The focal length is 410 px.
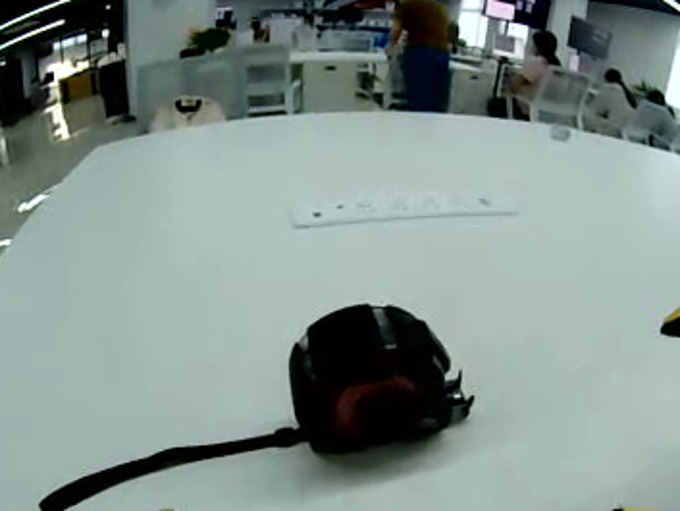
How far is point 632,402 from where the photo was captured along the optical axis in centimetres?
24.1

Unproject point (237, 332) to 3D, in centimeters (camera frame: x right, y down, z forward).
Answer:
(-8.3, 5.9, 31.7)

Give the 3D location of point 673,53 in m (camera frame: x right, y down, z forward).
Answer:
(4.463, -3.206, 3.862)

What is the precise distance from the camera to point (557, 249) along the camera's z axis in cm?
43.6

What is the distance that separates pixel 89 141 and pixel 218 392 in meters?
4.760

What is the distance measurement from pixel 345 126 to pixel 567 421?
76.7cm

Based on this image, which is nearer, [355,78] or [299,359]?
[299,359]

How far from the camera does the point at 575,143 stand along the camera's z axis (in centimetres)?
95.8

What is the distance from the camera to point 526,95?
2680mm

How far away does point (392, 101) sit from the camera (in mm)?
3116

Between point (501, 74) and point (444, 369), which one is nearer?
point (444, 369)

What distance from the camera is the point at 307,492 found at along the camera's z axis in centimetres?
20.2

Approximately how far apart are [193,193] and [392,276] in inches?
13.09

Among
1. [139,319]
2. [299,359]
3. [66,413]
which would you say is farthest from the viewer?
[139,319]

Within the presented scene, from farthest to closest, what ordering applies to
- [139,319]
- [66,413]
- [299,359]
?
[139,319] → [66,413] → [299,359]

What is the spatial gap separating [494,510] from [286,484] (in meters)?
0.122

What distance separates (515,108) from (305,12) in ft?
14.577

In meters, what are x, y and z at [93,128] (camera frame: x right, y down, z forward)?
(-3.205, -1.716, 4.394)

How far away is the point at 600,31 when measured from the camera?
10.303 feet

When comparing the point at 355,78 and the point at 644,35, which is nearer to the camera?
the point at 355,78

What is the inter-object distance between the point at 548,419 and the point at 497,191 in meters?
0.412

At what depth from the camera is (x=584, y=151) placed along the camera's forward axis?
89.6 cm

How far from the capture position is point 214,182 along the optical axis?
594 millimetres
